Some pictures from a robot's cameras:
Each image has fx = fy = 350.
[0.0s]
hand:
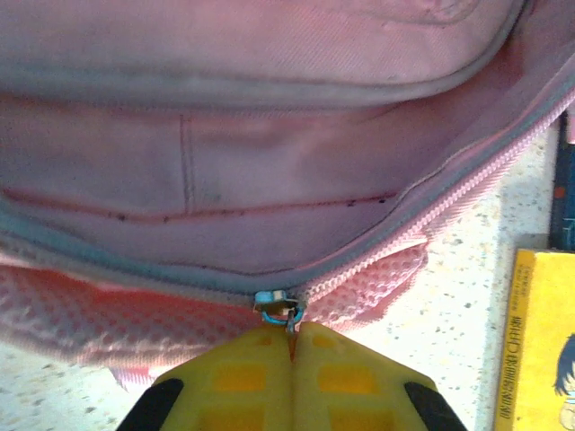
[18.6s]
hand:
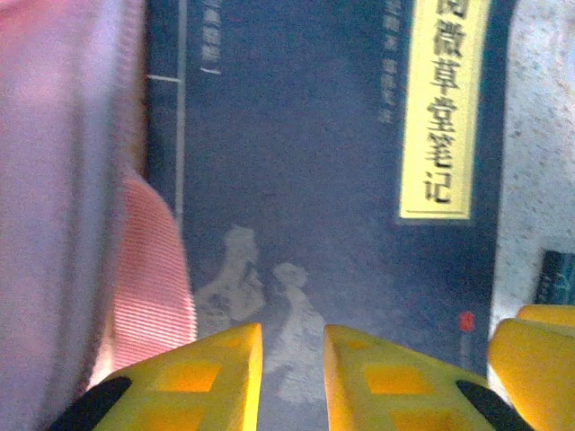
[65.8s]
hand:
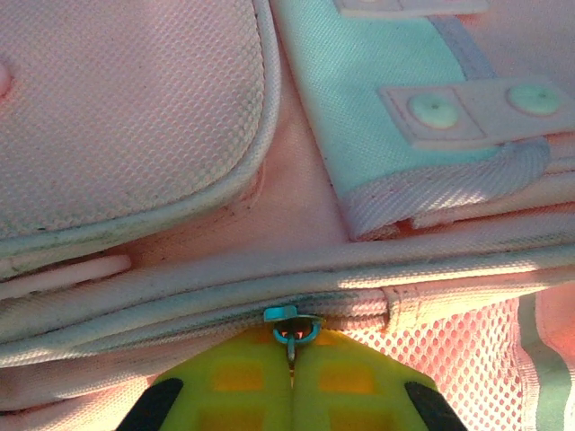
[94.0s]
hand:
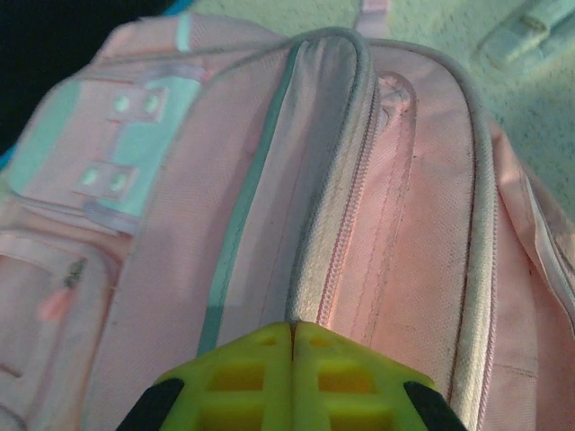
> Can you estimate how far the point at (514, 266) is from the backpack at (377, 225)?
9.2 centimetres
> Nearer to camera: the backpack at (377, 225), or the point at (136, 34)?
the backpack at (377, 225)
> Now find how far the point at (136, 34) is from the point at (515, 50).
31.6 centimetres
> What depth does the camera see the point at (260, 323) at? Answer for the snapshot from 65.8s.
8.4 centimetres
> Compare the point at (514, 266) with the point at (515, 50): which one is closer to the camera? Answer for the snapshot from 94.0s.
the point at (514, 266)
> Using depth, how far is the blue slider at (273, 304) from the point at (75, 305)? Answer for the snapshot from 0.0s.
5.5 centimetres
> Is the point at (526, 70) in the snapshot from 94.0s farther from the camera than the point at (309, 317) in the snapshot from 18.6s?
yes
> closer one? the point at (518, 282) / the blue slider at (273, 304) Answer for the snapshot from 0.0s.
the blue slider at (273, 304)
